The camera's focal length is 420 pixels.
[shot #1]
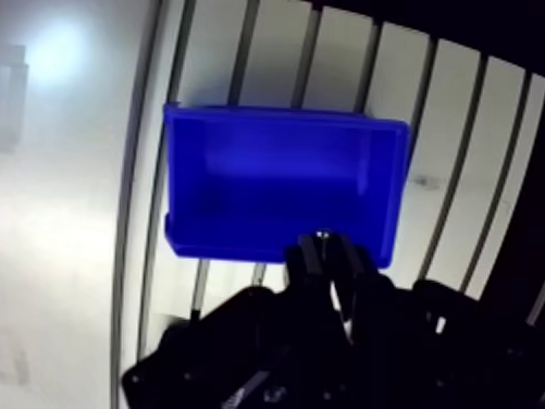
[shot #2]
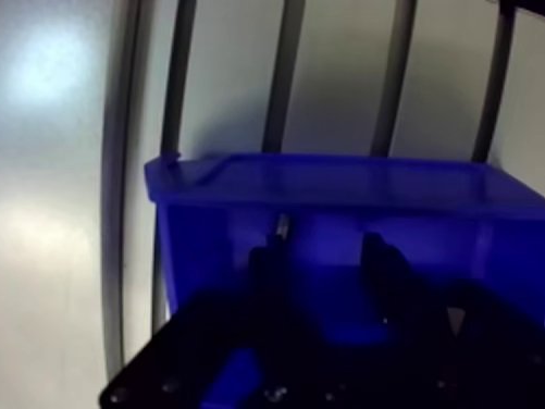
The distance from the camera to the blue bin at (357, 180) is 15 centimetres.
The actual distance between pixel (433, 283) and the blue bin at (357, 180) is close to 9 centimetres.
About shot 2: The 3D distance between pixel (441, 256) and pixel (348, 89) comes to 9 centimetres.
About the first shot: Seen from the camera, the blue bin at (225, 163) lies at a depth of 34 centimetres.
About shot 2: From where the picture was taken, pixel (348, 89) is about 18 centimetres away.
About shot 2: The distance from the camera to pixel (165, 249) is 17 centimetres.
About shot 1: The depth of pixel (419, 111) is 33 centimetres.
